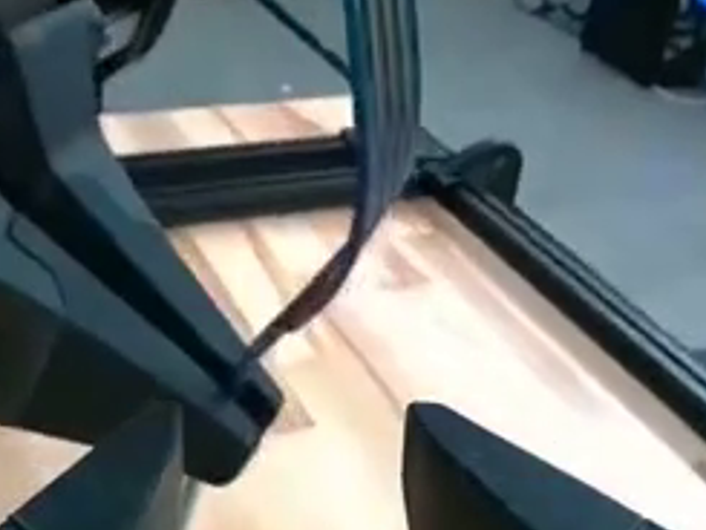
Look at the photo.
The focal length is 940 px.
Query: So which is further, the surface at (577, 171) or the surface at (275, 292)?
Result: the surface at (577, 171)
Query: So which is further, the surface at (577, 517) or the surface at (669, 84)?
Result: the surface at (669, 84)
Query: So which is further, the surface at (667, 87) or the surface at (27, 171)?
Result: the surface at (667, 87)
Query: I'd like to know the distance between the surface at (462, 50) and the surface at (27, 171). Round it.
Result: 3.7 m
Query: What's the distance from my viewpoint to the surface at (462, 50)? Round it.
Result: 3.8 m
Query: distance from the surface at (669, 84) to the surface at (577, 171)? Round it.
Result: 1.0 m
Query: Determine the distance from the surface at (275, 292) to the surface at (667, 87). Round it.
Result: 3.4 m
